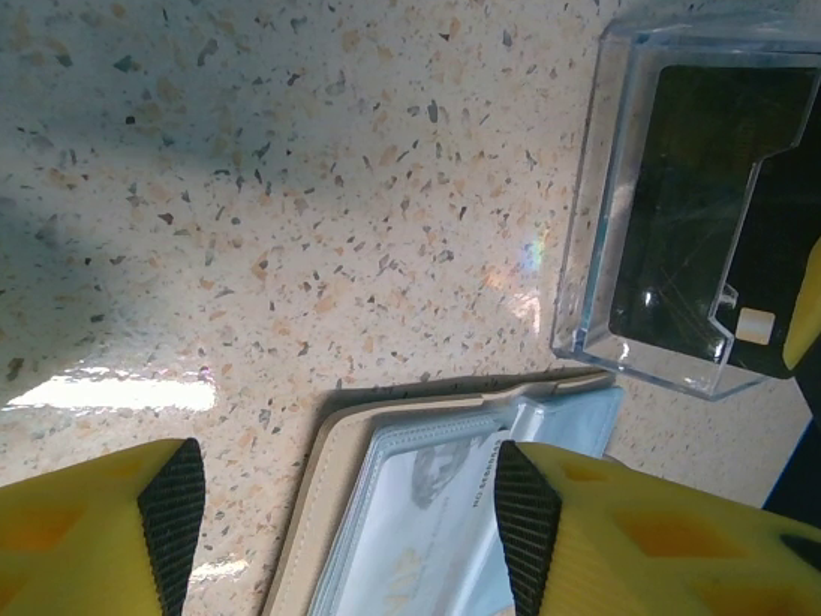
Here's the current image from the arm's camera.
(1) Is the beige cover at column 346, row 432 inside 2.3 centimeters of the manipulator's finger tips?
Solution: nope
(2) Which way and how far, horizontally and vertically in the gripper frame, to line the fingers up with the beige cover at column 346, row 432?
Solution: 0.1 centimeters left, 3.2 centimeters down
